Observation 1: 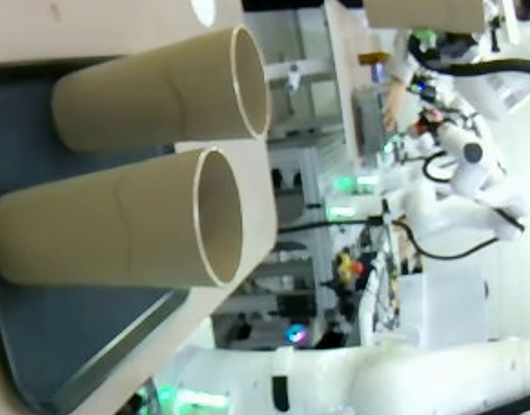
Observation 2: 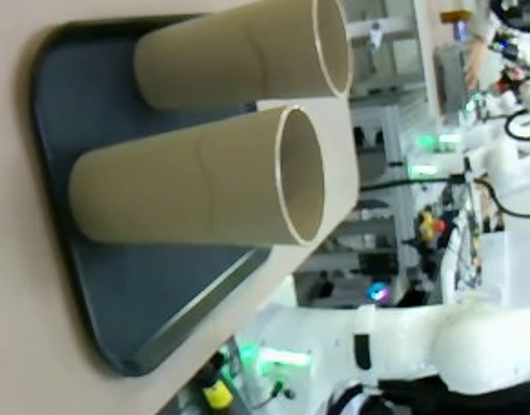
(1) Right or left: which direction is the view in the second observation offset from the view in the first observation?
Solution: left
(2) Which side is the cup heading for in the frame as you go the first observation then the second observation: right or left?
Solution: right
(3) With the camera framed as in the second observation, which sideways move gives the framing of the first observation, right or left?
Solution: right
